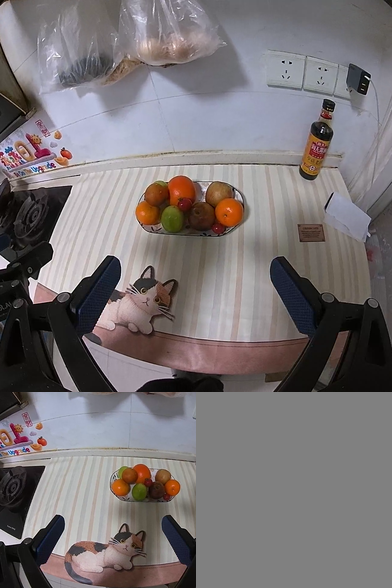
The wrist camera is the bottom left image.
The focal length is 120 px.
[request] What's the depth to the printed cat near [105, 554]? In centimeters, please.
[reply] 34.0
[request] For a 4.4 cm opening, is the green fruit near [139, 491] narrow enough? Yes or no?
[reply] no
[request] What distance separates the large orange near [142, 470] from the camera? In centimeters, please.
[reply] 43.2
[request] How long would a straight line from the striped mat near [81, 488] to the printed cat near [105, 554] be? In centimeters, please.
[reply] 27.7
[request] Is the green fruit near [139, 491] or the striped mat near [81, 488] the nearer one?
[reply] green fruit
